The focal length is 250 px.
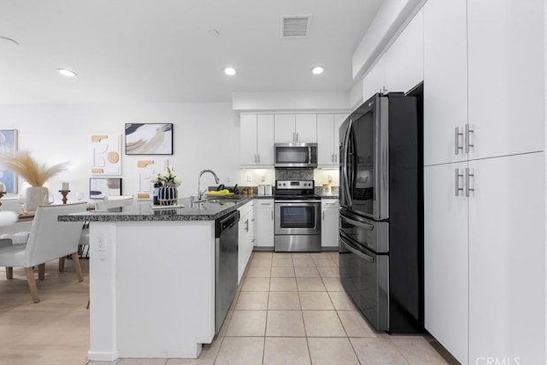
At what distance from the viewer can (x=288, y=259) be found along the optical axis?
148 inches

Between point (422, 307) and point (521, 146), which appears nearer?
point (521, 146)

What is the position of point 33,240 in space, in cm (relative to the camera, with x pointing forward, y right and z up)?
(239, -226, -55)

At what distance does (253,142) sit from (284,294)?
2.72 metres

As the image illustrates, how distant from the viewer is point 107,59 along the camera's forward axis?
3172 mm

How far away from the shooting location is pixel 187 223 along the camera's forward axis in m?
1.59

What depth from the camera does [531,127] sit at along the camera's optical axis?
991mm

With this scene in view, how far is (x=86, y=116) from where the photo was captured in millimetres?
4942

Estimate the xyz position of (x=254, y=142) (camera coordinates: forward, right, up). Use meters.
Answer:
(4.48, -0.34, 0.70)

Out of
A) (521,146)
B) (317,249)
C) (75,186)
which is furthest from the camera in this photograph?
(75,186)

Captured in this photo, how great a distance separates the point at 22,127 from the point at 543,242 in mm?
7230

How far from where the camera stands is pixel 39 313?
7.15ft

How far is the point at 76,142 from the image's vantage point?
4.95 m

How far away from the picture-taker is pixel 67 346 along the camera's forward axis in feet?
5.64

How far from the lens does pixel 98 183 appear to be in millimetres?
4894

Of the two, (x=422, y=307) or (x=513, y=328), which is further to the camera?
(x=422, y=307)

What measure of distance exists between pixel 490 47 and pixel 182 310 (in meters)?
2.17

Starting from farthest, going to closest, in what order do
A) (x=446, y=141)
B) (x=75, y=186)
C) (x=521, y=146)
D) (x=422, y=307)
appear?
(x=75, y=186), (x=422, y=307), (x=446, y=141), (x=521, y=146)

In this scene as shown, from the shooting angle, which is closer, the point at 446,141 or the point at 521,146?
the point at 521,146

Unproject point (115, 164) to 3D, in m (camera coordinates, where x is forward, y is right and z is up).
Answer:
(4.88, -3.04, 0.34)

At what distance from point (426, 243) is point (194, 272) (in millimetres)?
1560

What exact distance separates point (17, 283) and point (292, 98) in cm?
437

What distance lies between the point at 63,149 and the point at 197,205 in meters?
4.49
